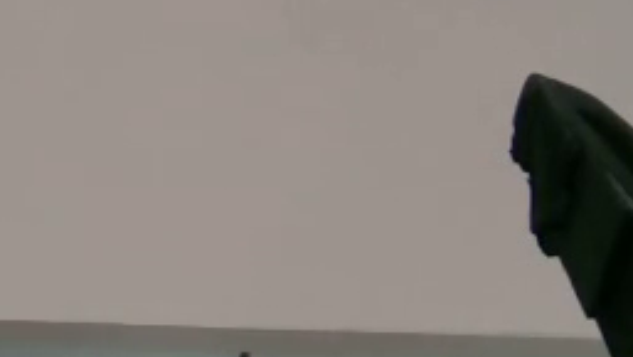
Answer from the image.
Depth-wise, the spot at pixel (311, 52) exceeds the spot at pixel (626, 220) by 37 centimetres.
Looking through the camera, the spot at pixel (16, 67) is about 43 centimetres away.
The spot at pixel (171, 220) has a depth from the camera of 38 centimetres.
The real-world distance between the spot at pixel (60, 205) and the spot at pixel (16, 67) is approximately 11 centimetres.
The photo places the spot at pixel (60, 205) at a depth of 37 centimetres.
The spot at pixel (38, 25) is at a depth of 46 centimetres.
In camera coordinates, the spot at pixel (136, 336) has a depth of 34 centimetres.
